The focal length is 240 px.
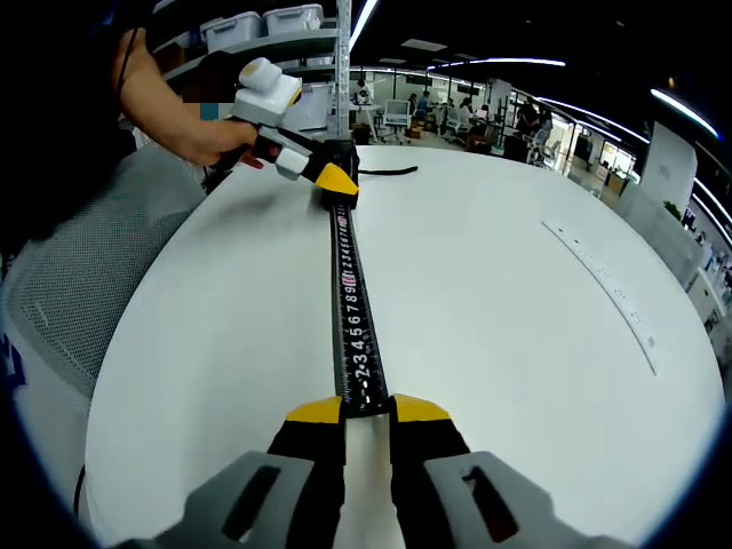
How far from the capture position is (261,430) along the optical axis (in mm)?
111

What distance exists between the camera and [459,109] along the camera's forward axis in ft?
12.163

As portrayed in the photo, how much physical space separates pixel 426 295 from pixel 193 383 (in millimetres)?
191

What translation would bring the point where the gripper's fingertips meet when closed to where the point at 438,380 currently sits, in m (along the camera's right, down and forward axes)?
(0.039, 0.000, 0.014)

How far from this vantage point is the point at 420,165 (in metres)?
0.470

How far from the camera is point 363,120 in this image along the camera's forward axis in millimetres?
3679

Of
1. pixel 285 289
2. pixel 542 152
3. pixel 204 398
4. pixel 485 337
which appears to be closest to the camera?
pixel 204 398

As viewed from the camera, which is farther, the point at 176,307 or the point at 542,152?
the point at 542,152

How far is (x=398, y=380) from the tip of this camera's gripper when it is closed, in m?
0.020

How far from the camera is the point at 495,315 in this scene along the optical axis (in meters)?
0.178

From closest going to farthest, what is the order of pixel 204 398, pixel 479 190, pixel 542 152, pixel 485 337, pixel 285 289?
pixel 204 398 < pixel 485 337 < pixel 285 289 < pixel 479 190 < pixel 542 152

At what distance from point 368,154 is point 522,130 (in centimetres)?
532.1

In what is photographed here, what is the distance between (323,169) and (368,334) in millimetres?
185

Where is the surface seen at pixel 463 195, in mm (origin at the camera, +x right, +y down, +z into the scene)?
(154, -143, 357)

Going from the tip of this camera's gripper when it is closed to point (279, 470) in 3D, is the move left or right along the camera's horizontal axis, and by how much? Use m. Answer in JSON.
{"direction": "left", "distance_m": 0.029}

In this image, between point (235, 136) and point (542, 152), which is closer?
point (235, 136)

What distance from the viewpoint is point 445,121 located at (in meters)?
4.083

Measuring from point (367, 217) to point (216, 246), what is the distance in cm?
18.6

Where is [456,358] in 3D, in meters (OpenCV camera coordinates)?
(0.059, 0.051, 0.151)

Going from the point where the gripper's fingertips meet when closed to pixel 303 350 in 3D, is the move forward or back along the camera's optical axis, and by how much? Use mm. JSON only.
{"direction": "forward", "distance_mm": 28}

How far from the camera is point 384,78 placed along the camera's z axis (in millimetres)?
4106

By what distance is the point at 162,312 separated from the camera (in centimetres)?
16.7

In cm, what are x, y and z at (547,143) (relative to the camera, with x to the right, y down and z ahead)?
(387.9, -303.7, 355.6)

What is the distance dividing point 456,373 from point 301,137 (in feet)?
1.067

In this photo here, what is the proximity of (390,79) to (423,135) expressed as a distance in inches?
70.24

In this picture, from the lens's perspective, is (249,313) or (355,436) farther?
(249,313)

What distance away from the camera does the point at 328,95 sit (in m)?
0.932
